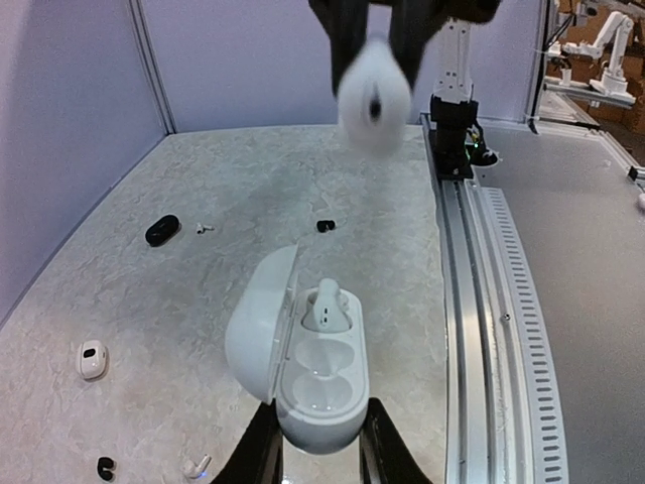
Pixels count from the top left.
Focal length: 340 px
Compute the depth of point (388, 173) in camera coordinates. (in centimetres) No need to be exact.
62
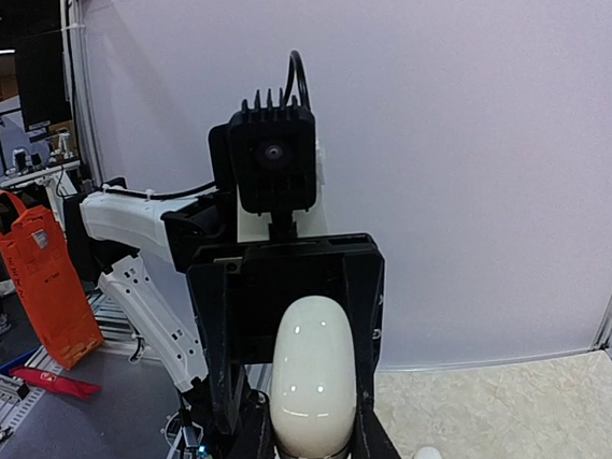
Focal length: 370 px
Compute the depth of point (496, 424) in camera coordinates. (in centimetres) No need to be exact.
48
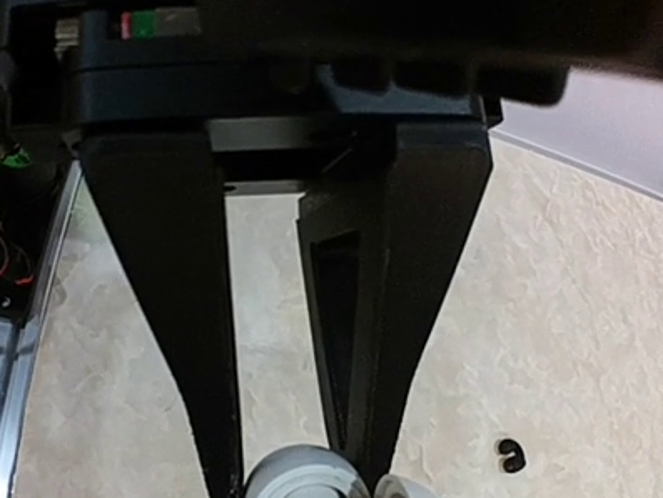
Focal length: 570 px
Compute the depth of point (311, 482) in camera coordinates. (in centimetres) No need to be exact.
9
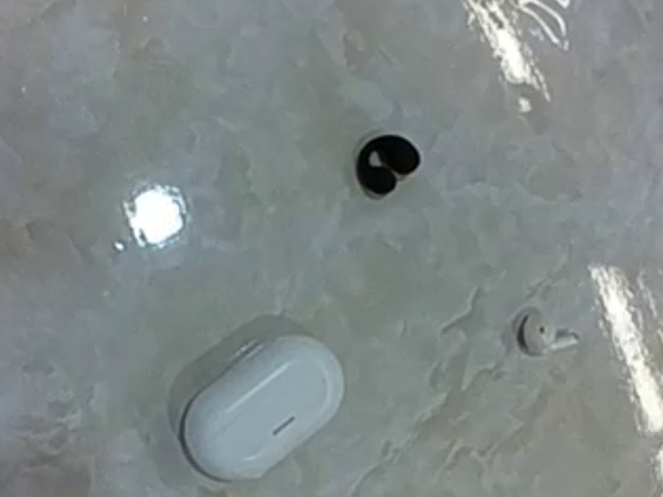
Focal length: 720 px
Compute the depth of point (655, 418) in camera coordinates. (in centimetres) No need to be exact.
35
